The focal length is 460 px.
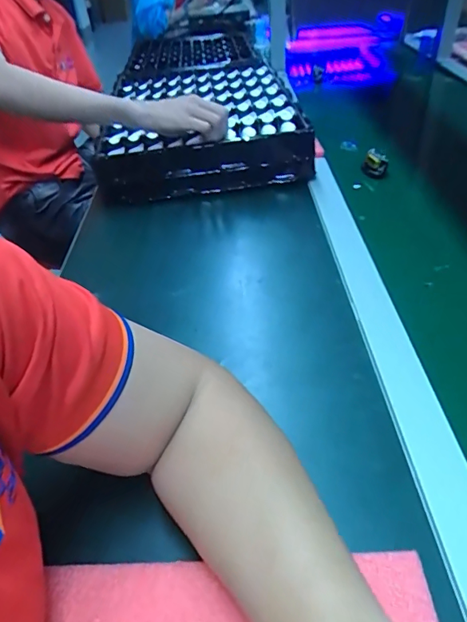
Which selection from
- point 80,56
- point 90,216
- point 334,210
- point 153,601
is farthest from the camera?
point 80,56

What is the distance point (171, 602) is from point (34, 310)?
0.196 metres

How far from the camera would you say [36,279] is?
0.250 meters

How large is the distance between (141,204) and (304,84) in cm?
98.7

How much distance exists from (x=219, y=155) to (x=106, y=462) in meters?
0.482

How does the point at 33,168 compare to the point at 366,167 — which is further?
the point at 33,168

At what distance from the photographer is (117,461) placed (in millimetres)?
326

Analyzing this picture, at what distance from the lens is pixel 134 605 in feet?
0.925

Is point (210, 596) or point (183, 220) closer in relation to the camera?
point (210, 596)

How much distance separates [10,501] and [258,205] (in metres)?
0.578

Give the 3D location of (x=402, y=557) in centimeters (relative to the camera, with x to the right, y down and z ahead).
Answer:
(10.7, 15.6, 29.1)

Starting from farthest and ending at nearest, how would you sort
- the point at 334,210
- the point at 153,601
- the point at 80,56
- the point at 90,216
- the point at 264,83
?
the point at 80,56, the point at 264,83, the point at 90,216, the point at 334,210, the point at 153,601

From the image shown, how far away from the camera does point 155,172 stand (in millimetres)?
714

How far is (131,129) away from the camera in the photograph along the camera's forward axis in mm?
720

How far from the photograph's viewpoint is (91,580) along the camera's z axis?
0.296 metres

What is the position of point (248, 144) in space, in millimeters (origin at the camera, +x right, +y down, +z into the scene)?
(22, -256, 702)

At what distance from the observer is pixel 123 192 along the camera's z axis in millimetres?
708

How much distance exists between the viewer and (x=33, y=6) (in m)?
0.951

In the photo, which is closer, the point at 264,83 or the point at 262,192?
the point at 262,192

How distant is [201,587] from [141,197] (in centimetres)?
57.3

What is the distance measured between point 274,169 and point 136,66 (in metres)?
0.771

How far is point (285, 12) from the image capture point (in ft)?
4.051

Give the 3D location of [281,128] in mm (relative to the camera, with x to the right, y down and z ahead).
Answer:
(77, -295, 739)
